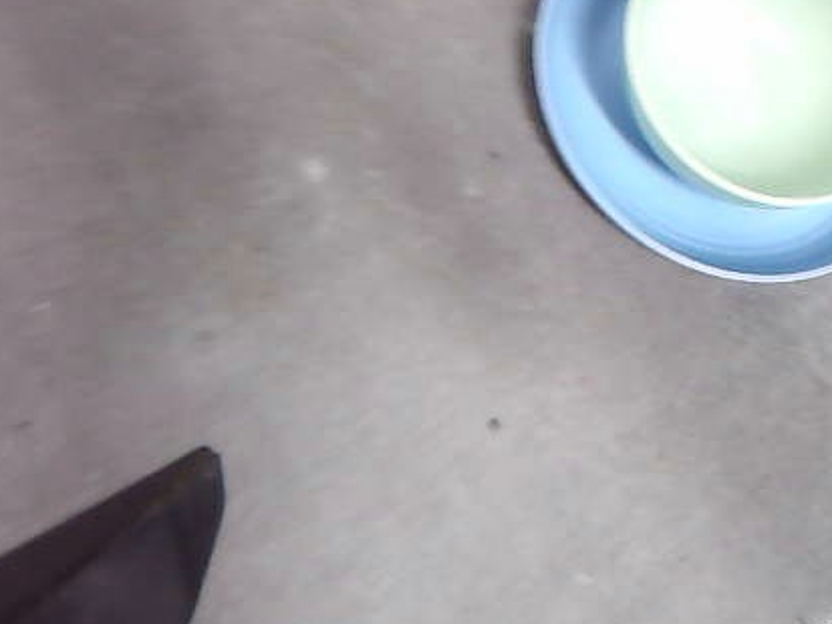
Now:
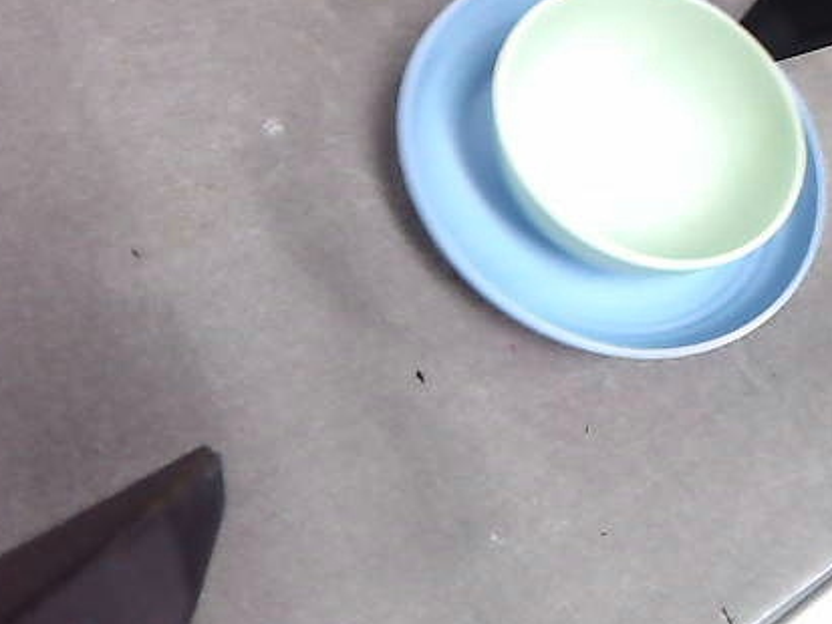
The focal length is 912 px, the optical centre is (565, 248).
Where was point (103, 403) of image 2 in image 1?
hidden
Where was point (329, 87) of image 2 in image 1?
[366, 113]
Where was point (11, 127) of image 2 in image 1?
[58, 219]
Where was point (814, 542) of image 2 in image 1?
out of view
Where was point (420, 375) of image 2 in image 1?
[494, 426]
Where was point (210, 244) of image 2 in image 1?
[275, 317]
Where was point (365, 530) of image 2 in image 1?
[460, 587]
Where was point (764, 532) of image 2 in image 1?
out of view
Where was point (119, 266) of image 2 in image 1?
[193, 355]
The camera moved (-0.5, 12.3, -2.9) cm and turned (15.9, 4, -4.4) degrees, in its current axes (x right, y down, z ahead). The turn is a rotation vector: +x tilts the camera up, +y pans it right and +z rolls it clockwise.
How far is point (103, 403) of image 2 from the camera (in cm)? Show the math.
Same point in image 1: hidden, so can't triangulate
Depth by eye ≈ 33.9 cm
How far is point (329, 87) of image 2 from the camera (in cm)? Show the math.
Same point in image 1: (366, 113)
Lens distortion: small
With the camera's turn undone = (366, 113) rotated by (-15.9, -4, 4.4) degrees = (300, 350)
Disparity in y = 350 - 87 = 263 px
Pixels from centre = 350 - 248 = 102 px
Depth = (focal length · move down - pixels from centre · move ahead) / disparity = (912 · 12.3 - 102 · (-2.9)) / 263 = (11217.6 - (-295.8)) / 263 = 11513.4 / 263 = 43.8 cm
